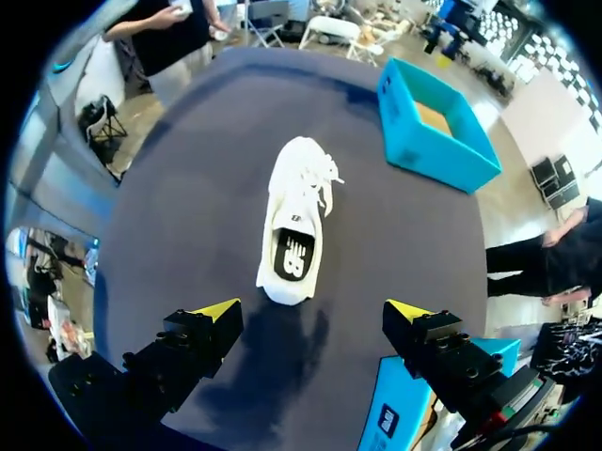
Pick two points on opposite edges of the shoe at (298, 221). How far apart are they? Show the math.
Actual size: about 7.4 cm
Edges: (266, 213), (322, 227)
Size in pixels = sqrt((322 - 266)^2 + (227 - 213)^2) = 58 px
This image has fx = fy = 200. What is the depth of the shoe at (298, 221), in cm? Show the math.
Depth = focal length * actual size / size in pixels = 200 * 7.4 / 58 = 25.5 cm
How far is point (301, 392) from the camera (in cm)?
25.2
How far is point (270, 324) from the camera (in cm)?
28.5
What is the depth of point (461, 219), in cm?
41.0
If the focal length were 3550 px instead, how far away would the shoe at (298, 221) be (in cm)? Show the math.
Depth = focal length * actual size / size in pixels = 3550 * 7.4 / 58 = 452.9 cm
